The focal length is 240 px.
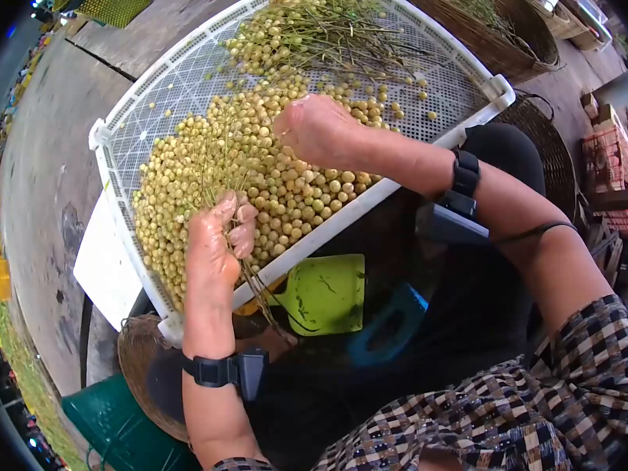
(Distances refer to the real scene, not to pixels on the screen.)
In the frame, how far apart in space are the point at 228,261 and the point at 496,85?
1.806 ft

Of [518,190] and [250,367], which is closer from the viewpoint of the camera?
[518,190]

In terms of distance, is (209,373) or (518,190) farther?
(209,373)

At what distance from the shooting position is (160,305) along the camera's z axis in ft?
1.209

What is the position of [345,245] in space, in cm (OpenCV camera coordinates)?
(8.8, 2.8, 66.9)

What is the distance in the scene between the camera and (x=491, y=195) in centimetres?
17.4

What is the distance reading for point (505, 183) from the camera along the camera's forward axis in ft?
0.562

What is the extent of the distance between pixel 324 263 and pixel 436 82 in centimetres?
54.7

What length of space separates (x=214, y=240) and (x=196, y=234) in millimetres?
22

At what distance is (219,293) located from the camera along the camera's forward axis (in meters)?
0.241

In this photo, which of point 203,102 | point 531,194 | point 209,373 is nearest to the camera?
point 531,194

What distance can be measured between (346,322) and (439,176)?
57.7cm

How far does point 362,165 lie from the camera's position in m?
0.213

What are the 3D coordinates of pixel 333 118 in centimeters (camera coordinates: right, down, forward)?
(1.8, -11.4, 21.5)

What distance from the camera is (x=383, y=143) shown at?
0.666ft

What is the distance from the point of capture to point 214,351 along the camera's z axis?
229 mm

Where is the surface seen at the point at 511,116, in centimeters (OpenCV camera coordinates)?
(64.7, -39.6, 52.0)

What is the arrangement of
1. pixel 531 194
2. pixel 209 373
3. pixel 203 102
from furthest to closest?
1. pixel 203 102
2. pixel 209 373
3. pixel 531 194

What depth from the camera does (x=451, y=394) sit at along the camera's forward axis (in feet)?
0.560

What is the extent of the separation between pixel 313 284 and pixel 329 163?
52.1 cm

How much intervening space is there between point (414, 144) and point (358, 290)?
0.538 meters

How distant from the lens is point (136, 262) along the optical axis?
373mm

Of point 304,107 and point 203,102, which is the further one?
point 203,102
